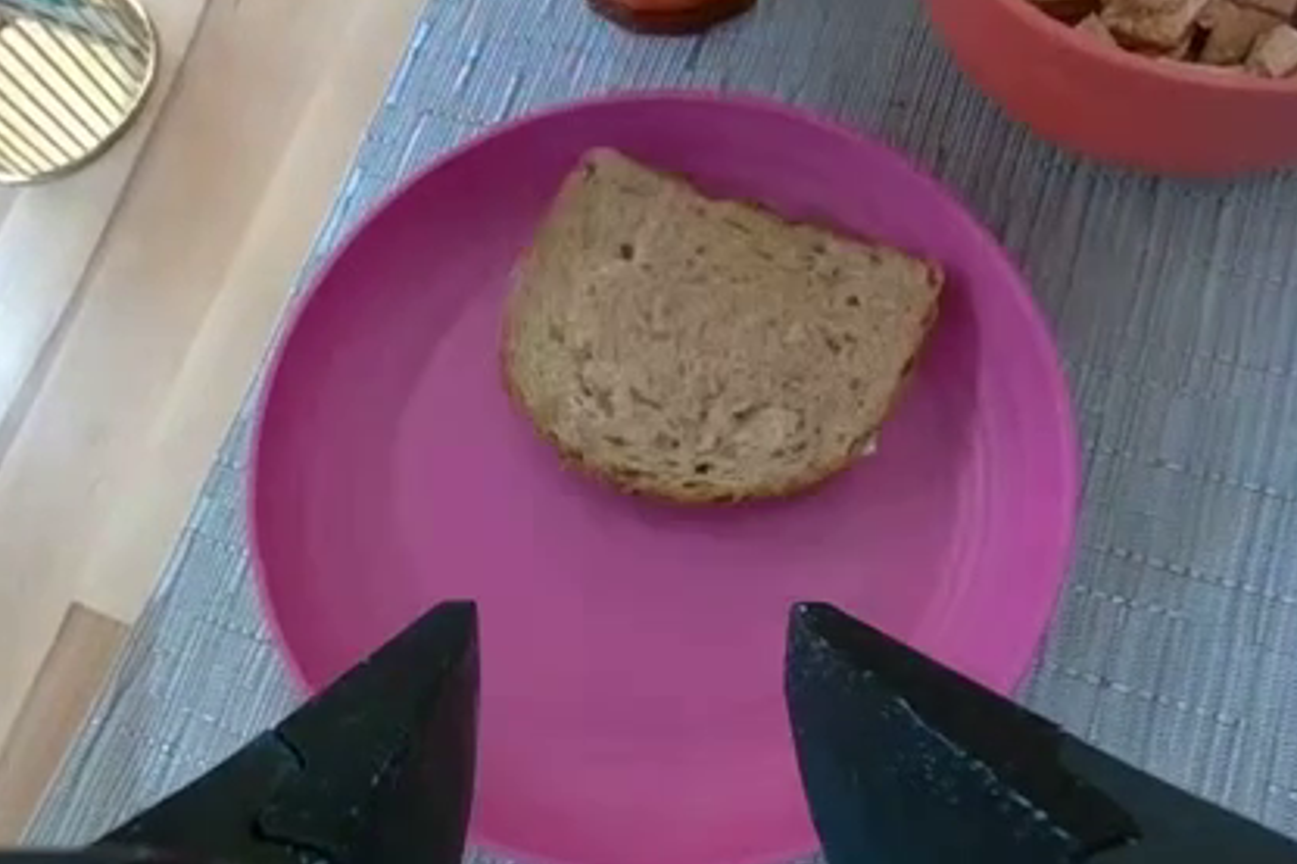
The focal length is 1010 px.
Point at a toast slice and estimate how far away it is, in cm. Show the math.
Location: (718, 325)
Edge pixels: (515, 285), (886, 412)
Size in the image = √((886 - 515)² + (412 - 285)²) = 392 px
True size ≈ 9.8 cm
Distance from the camera = focal length · true size / size in the image = 1010 · 9.8 / 392 = 25.2 cm
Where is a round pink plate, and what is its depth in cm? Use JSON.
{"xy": [378, 572], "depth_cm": 25.6}
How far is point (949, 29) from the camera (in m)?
0.23
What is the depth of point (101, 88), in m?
0.33
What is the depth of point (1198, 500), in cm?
23.6
